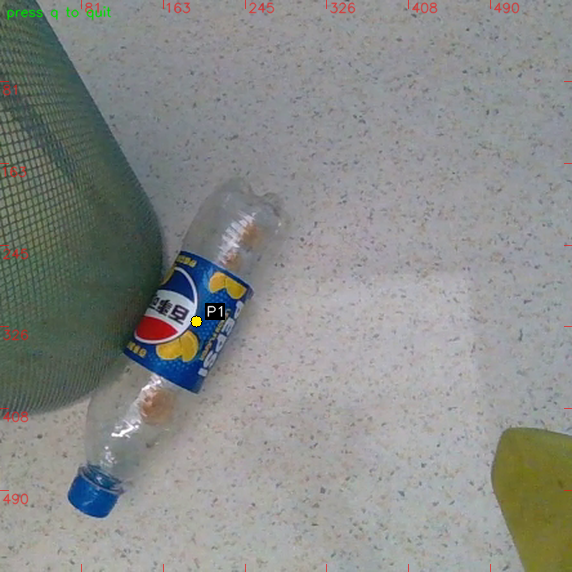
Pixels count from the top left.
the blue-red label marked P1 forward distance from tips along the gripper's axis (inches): 7.8
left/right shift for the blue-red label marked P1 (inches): 1.0 left
